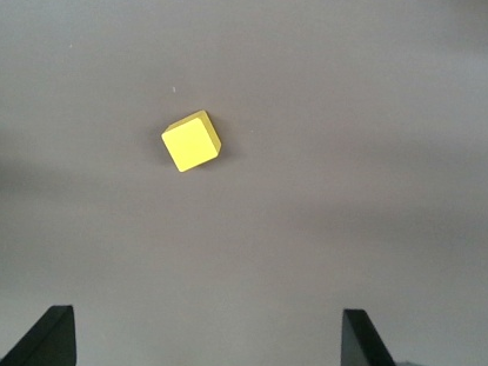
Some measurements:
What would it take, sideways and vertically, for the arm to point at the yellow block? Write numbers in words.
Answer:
Left: four centimetres / up: four centimetres.
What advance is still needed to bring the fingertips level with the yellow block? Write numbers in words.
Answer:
Thirty-five centimetres.
